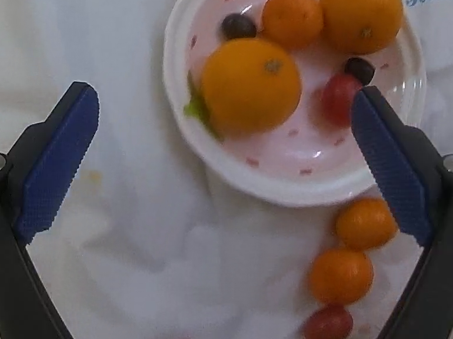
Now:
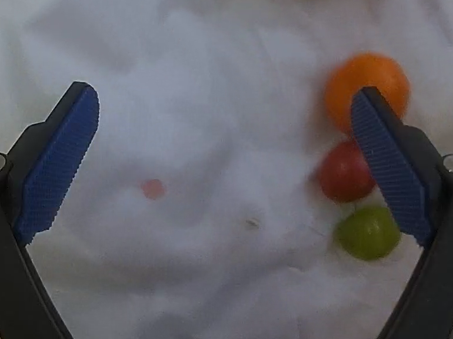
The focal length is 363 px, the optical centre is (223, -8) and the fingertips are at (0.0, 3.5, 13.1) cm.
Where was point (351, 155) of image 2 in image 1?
[329, 317]
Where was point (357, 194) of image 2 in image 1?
out of view
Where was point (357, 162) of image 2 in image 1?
[334, 321]
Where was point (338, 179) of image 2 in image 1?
[319, 332]
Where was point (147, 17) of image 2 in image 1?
[175, 241]
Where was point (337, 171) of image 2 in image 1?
[318, 327]
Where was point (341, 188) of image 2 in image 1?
[321, 337]
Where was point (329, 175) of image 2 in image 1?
[311, 331]
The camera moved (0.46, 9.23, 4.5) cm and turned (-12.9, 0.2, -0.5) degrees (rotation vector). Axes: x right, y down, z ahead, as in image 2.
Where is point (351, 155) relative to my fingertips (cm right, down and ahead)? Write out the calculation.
In image 1: (329, 317)
Lens distortion: too large to triangulate
Depth by eye: about 14.9 cm
Right of the camera: about 6.0 cm
Down from the camera: about 7.6 cm
From the fingertips = (right, down, depth) - fingertips = (6.0, 7.6, 14.9) - (0.0, 3.5, 13.1) = (6.0, 4.1, 1.8) cm
Between the fingers? no
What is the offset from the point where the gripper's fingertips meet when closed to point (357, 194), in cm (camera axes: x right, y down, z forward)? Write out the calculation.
In image 1: out of view, so can't triangulate
Depth by eye: about 14.0 cm
Right of the camera: about 6.2 cm
Down from the camera: about 9.3 cm
From the fingertips = (right, down, depth) - fingertips = (6.2, 9.3, 14.0) - (0.0, 3.5, 13.1) = (6.2, 5.8, 0.9) cm
Between the fingers? no
